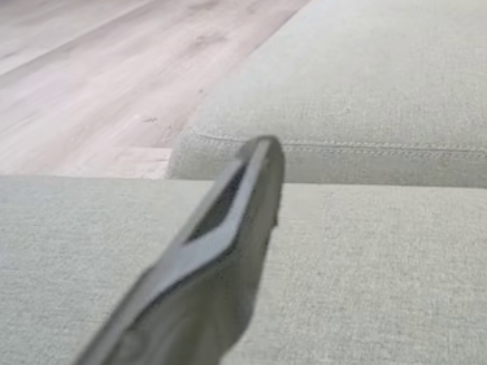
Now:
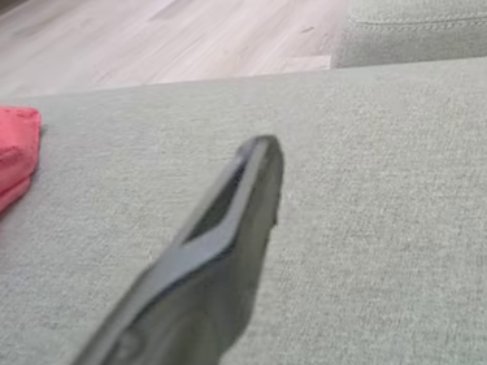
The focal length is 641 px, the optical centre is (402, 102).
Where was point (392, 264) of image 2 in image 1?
hidden
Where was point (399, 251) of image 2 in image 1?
hidden
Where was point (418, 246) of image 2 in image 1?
hidden
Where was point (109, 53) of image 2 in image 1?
out of view
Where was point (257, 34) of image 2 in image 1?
[97, 118]
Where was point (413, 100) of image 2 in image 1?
hidden
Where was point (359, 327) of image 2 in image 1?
out of view
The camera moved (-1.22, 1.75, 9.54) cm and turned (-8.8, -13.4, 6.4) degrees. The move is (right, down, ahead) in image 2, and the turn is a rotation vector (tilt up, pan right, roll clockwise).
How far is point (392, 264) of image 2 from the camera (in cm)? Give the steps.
In image 1: hidden, so can't triangulate
Depth ~ 22.3 cm
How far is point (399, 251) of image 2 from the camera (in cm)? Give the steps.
In image 1: hidden, so can't triangulate
Depth ~ 22.8 cm
